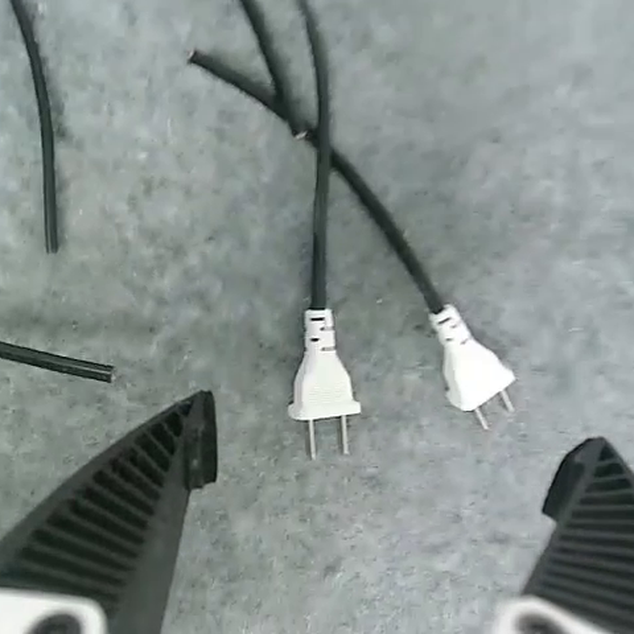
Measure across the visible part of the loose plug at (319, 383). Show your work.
Actual size ≈ 2.1 cm
Opposite edges: (293, 392), (349, 375)
Size in the image = √((349 - 293)² + (392 - 375)²) = 59 px
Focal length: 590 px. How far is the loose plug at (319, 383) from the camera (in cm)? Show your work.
Distance = focal length × actual size / size in the image = 590 × 2.1 / 59 = 21.0 cm
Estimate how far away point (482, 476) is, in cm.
24.4
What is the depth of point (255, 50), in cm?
19.9
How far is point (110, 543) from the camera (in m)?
0.088
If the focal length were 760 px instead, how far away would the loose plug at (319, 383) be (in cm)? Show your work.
Distance = focal length × actual size / size in the image = 760 × 2.1 / 59 = 27.1 cm
